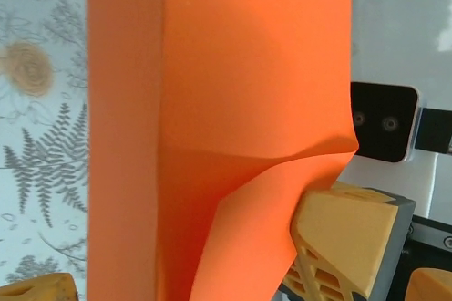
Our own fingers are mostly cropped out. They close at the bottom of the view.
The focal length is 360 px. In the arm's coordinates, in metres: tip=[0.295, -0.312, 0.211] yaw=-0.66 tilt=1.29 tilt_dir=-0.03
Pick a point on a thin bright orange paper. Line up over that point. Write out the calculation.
Thin bright orange paper: at (257, 128)
Going straight down, the gripper lands at: (233, 288)
Gap right in the picture ≈ -0.003 m
Gap up in the picture ≈ 0.042 m
Picture right, in the arm's axes = (cos(yaw), sin(yaw)) = (cos(-0.66), sin(-0.66)) = (0.790, -0.613)
Picture up, in the arm's axes = (-sin(yaw), cos(yaw)) = (0.613, 0.790)
Move = gap right · picture right + gap up · picture up = -0.003 · (0.790, -0.613) + 0.042 · (0.613, 0.790) = (0.023, 0.035) m
Goal = tip + move = (0.295, -0.312) + (0.023, 0.035) = (0.318, -0.277) m
Distance to move = √(0.023² + 0.035²) = 0.042 m
Lined up before moving (within 0.02 m)? 0.042 ≥ 0.02, so no
